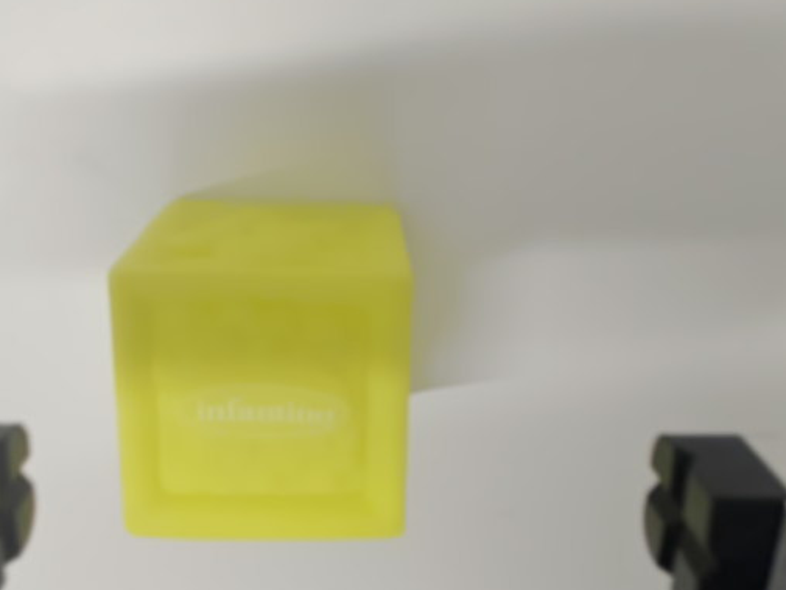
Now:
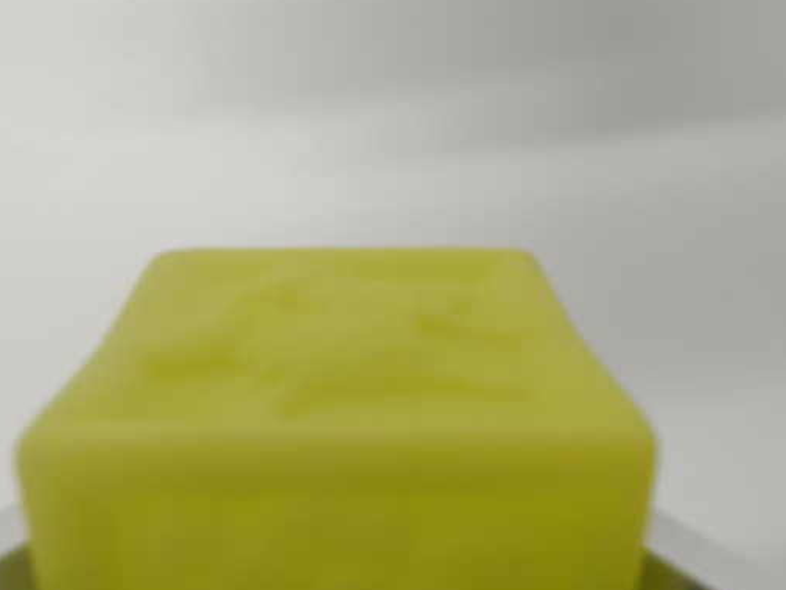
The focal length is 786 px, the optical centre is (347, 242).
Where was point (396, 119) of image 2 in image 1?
hidden
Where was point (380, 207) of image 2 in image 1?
hidden
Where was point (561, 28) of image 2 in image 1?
[650, 100]
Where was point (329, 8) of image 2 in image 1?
[242, 62]
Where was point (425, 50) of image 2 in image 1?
[413, 135]
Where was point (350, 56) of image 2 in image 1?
[282, 145]
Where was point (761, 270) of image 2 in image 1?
out of view
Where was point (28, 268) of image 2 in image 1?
out of view
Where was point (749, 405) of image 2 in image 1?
out of view
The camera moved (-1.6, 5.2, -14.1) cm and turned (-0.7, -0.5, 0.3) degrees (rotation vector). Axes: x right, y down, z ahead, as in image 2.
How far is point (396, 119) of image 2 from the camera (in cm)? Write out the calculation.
Same point in image 1: hidden, so can't triangulate
Depth ~ 33.5 cm
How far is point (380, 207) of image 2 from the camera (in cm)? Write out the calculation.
Same point in image 1: hidden, so can't triangulate
Depth ~ 34.6 cm
